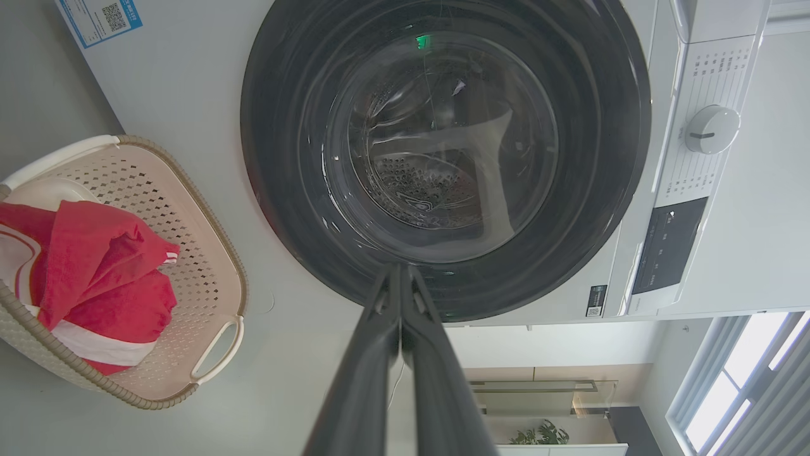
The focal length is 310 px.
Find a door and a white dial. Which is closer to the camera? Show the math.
Door: at (285, 159), depth ≈ 37.2 cm
White dial: at (711, 129), depth ≈ 30.4 cm
Compare the depths: 30.4 < 37.2
Answer: white dial
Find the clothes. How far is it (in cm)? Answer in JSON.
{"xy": [101, 265], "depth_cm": 29.7}
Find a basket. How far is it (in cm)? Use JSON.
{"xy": [209, 253], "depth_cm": 44.0}
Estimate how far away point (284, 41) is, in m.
0.312
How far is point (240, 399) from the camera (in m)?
0.618
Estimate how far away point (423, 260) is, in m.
0.457
